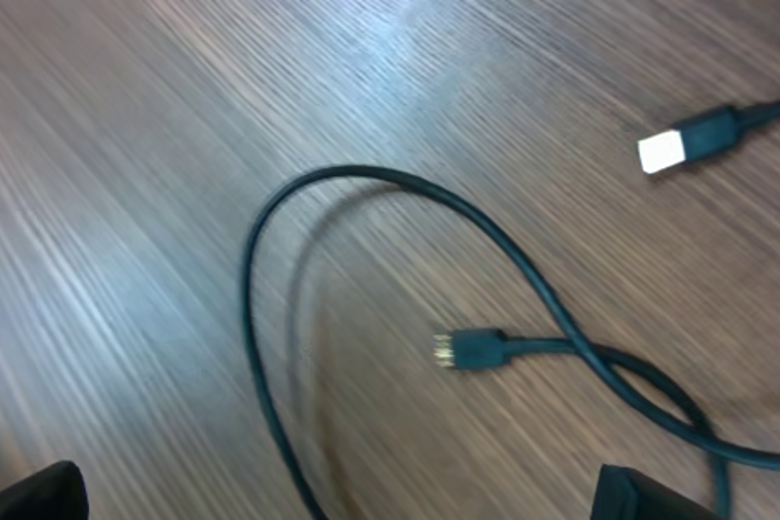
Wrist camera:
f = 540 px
The horizontal offset in the image from the tool tip to the gold-tipped plug is 3.9 cm to the right.
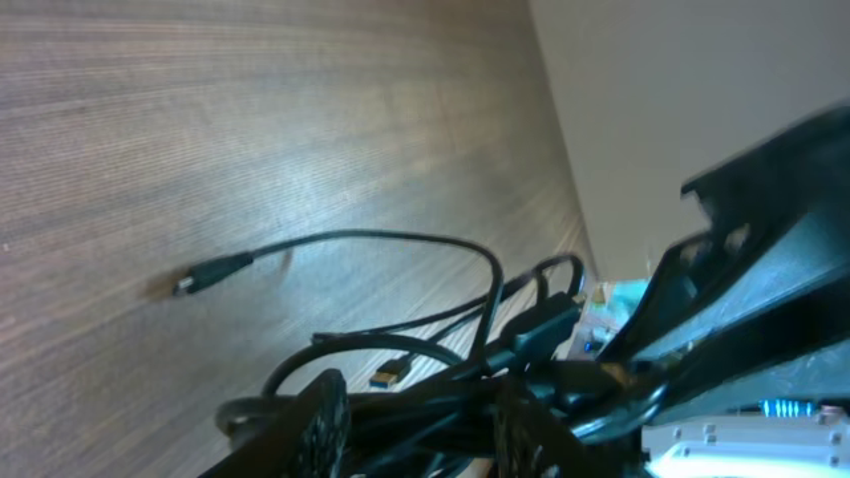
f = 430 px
The horizontal offset in the image from the tool tip to the chunky black connector at x=205, y=274 is 13.5 cm to the left.
